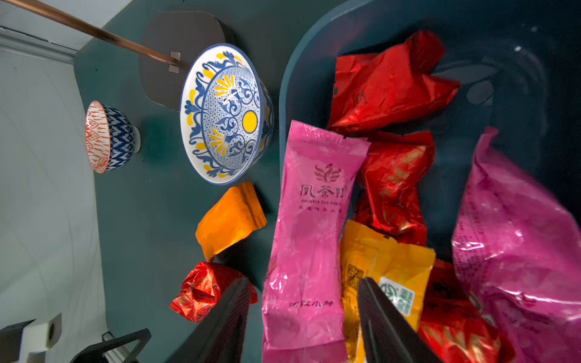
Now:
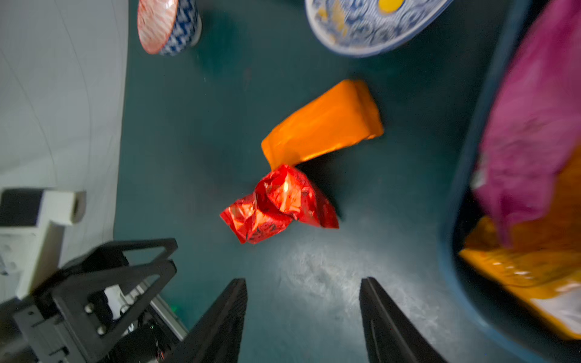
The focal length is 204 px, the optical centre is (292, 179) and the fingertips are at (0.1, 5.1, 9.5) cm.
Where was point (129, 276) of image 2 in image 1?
out of view
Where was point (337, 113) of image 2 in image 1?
[231, 214]
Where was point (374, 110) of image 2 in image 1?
[257, 206]
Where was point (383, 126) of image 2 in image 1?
[266, 217]
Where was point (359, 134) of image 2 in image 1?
[246, 230]
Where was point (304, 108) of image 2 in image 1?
[213, 208]
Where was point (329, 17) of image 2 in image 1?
[206, 145]
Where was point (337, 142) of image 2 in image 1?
[234, 238]
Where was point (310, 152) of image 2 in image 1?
[220, 246]
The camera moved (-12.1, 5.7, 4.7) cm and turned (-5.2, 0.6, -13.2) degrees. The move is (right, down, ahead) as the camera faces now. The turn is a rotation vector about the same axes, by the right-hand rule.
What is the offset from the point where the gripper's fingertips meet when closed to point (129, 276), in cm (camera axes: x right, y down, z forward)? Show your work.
In image 1: out of view, so can't triangulate
Depth ≈ 17.4 cm
Right of the camera ≈ -14.0 cm
Down from the camera ≈ 7.8 cm
From the fingertips = (right, down, depth) - fingertips = (-14.0, 7.8, 17.4) - (0.1, 5.1, 9.5) = (-14.1, 2.7, 7.9) cm
Between the fingers? no
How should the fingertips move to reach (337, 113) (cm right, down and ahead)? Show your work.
In image 1: (231, 214)
Lens distortion: small
With the camera's turn undone = (231, 214) rotated by (5.2, -0.6, 13.2) degrees = (225, 180)
Shift in x = 225 - 337 = -112 px
Pixels from centre = 225 - 292 = -67 px
Depth = (focal length · move right - pixels from centre · move ahead) / shift = (204 · (-12.1) - (-67) · 4.7) / (-112) = (-2468.4 - (-314.9)) / (-112) = -2153.5 / (-112) = 19.2 cm
Right of the camera ≈ 4.3 cm
Down from the camera ≈ -5.8 cm
From the fingertips = (right, down, depth) - fingertips = (4.3, -5.8, 19.2) - (0.1, 5.1, 9.5) = (4.2, -10.9, 9.7) cm
Between the fingers? no
